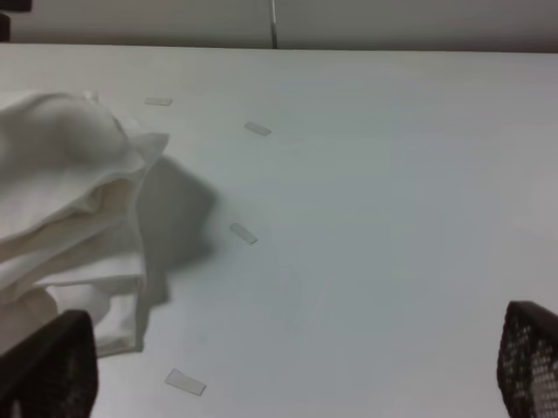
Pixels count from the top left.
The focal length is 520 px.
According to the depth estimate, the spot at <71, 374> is 107 mm from the camera.
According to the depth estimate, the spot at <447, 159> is 478 mm from the camera.
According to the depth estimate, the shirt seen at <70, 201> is 334 mm from the camera.
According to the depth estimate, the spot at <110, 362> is 344 mm from the camera.
